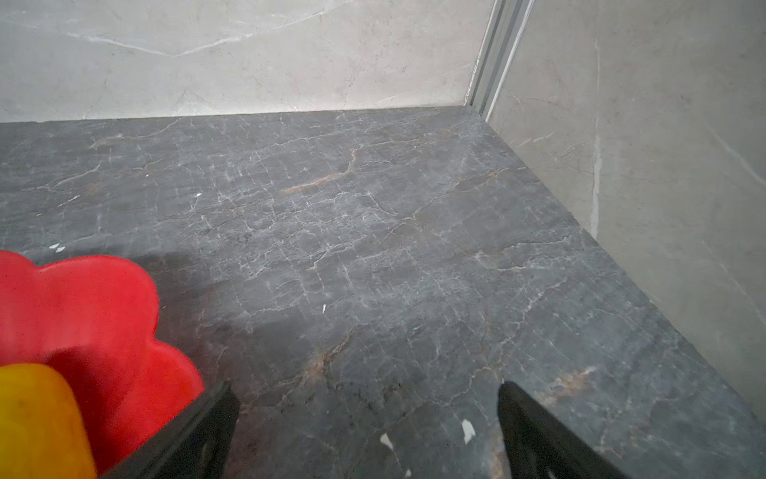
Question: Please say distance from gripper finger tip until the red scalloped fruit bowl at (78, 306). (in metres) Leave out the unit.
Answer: 0.180

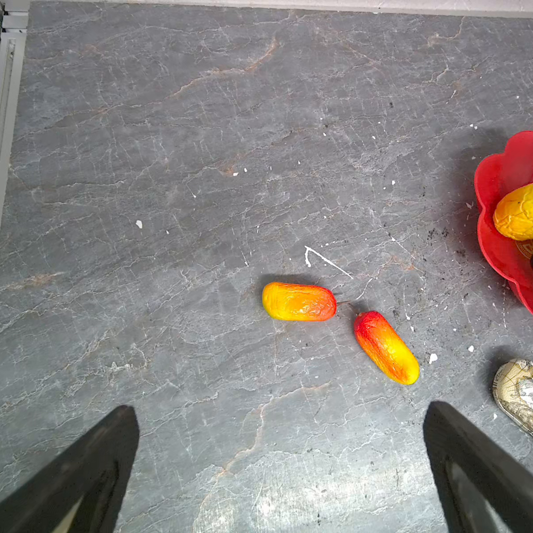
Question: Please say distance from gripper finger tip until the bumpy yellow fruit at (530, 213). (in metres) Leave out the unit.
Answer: 0.396

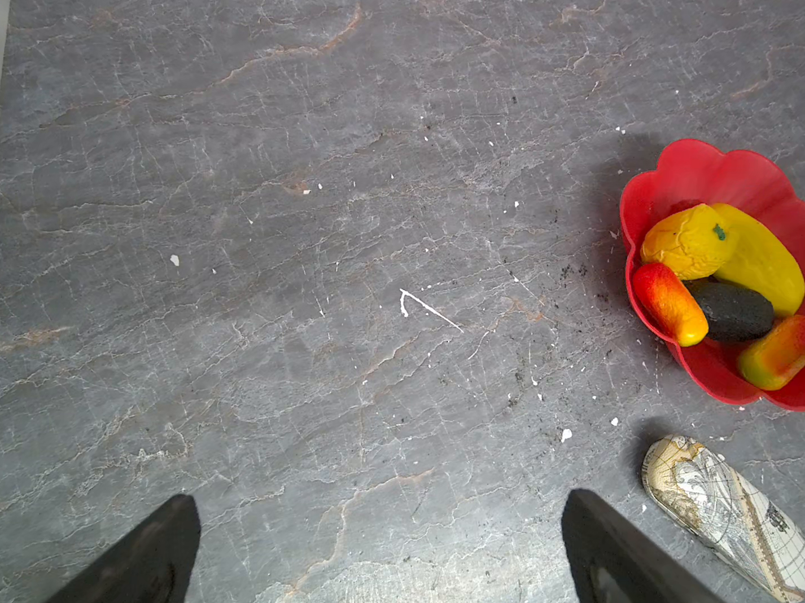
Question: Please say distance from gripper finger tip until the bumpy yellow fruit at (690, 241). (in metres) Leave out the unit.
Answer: 0.382

